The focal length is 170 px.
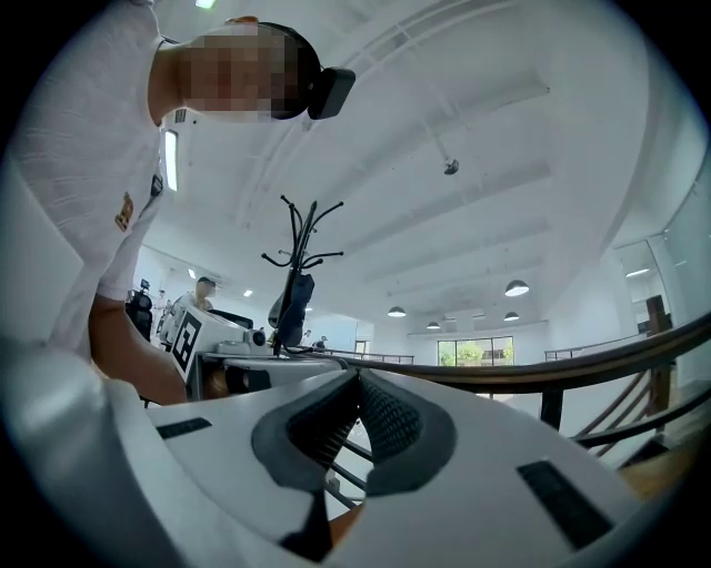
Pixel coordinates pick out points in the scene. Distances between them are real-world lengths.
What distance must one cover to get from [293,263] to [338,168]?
2.812 meters

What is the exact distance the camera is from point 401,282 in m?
6.049

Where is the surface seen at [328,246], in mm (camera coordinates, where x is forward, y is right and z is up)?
(4831, -844, 1200)

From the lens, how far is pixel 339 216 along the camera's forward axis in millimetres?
3770

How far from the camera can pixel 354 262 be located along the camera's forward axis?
17.692 feet

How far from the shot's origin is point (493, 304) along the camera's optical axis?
6.262 meters

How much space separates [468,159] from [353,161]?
1964mm

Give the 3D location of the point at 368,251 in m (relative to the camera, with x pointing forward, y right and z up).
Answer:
(4.834, 0.332, 1.060)

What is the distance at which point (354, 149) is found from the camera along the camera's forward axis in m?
2.297

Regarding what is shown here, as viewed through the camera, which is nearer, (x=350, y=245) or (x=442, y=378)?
(x=442, y=378)

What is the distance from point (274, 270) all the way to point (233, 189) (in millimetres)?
3454

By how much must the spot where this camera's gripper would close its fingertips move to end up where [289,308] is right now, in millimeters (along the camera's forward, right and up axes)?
(460, -231, -23)

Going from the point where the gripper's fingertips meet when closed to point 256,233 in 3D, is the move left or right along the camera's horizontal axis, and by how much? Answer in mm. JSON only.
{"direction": "left", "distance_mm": 2812}

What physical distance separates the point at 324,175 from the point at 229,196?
7.498ft

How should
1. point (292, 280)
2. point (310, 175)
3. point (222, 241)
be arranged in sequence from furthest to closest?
point (222, 241) → point (310, 175) → point (292, 280)

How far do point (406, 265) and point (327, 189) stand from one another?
3.290 meters

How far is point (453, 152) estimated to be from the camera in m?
2.072

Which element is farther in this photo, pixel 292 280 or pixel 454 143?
pixel 454 143

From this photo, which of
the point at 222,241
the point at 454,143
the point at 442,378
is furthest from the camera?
the point at 222,241

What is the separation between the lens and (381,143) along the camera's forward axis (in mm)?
2172

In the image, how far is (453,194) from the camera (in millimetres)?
2827

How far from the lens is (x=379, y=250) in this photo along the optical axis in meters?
4.720

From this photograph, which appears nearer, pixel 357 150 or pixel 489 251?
pixel 357 150

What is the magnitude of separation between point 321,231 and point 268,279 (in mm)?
3929

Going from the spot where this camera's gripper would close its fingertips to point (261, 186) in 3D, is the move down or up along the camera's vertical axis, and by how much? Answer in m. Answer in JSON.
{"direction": "up", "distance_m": 2.071}

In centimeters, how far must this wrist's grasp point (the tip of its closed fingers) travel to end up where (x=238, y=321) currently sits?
114.7

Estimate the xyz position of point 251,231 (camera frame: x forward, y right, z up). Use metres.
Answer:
(4.094, -2.919, 1.563)
